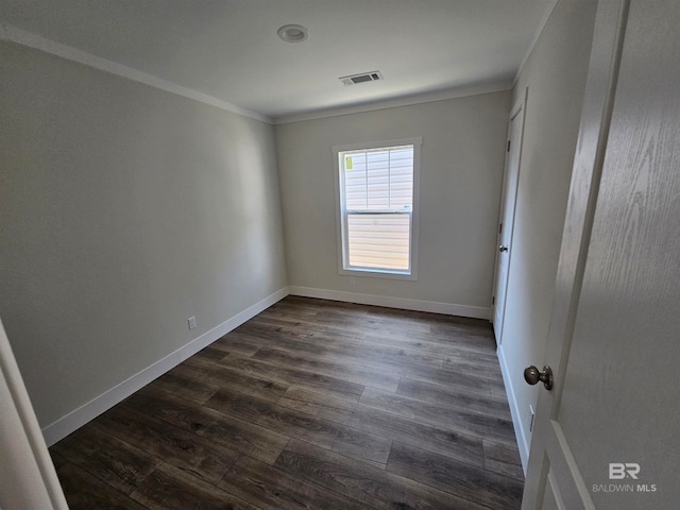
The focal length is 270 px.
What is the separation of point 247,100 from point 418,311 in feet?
9.98

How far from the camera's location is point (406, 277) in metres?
3.34

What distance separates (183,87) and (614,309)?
3060 millimetres

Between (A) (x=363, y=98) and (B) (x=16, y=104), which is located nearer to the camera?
(B) (x=16, y=104)

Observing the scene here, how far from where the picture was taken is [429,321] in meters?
3.08

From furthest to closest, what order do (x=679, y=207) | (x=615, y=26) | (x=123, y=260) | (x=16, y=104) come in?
(x=123, y=260) > (x=16, y=104) > (x=615, y=26) > (x=679, y=207)

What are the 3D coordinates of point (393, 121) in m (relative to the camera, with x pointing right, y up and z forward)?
(0.60, 1.48, 3.00)

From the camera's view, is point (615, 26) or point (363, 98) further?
point (363, 98)

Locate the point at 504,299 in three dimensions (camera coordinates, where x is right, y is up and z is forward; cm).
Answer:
(144, -39, 237)

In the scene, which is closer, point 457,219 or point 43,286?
point 43,286

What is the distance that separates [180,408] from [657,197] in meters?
2.58

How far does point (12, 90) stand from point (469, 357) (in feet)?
11.8

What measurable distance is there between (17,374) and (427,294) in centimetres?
329

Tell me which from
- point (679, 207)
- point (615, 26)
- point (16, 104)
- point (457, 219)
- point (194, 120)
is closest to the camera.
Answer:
point (679, 207)

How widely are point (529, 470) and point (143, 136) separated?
297 cm

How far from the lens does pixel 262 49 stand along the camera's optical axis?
181 cm

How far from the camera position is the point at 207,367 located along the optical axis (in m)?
2.45

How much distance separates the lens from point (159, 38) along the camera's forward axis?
5.42ft

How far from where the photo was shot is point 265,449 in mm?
1632

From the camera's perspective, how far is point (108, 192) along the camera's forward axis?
1920 millimetres

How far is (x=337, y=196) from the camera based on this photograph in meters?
3.44

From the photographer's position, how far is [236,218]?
10.0 feet

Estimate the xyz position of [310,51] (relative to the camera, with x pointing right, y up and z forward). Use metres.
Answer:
(-0.20, 1.40, 1.86)
